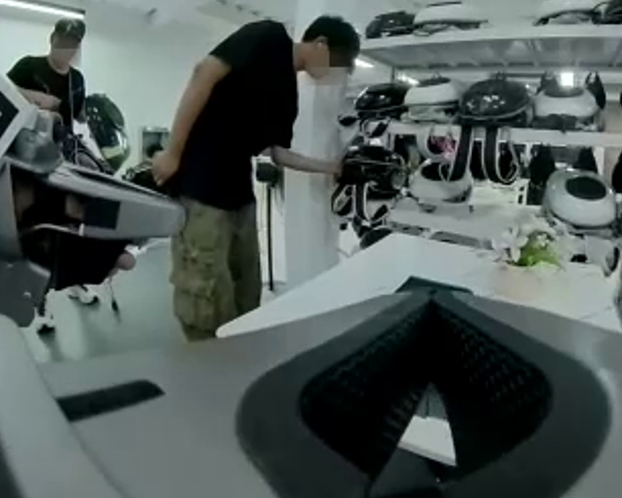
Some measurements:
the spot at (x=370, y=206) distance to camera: 1.57 m
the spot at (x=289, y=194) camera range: 1.82 m
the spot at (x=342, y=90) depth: 1.55 m
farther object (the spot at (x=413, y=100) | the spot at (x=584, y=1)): the spot at (x=413, y=100)
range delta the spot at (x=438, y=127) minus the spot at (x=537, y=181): -0.21 m
